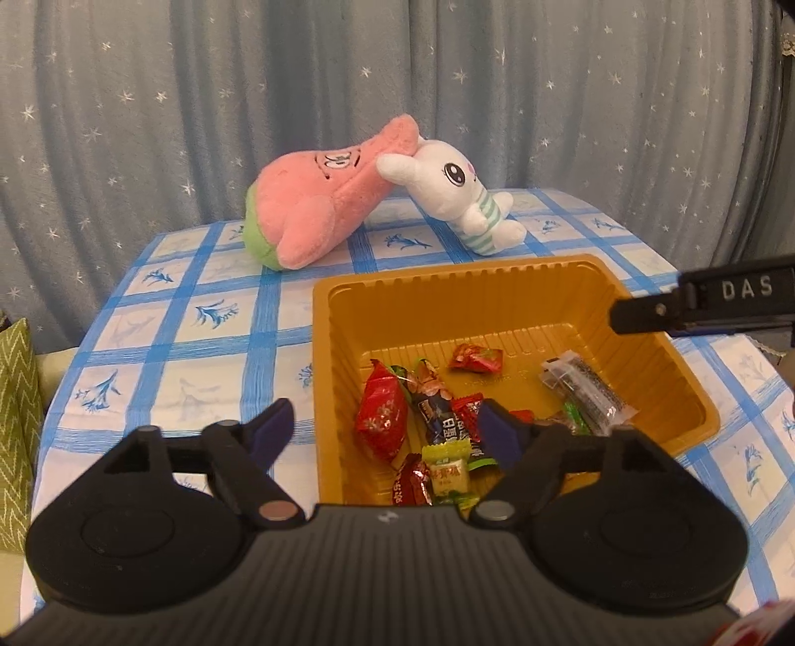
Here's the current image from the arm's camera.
[request] Suppose the picture is mirrored top-to-bottom. Is the pink plush at (318, 199) then to the right or left of the white rabbit plush at (457, 194)?
[reply] Left
[request] A caption banner slides in from one edge of the photo. From which edge, top or bottom, must it come to cover the white rabbit plush at (457, 194) before the yellow-green candy at (450, 472)?
[reply] Top
[request] Numbering the items starting from the image's right edge, which gets number 1, the yellow-green candy at (450, 472) or the pink plush at (318, 199)?
[reply] The yellow-green candy
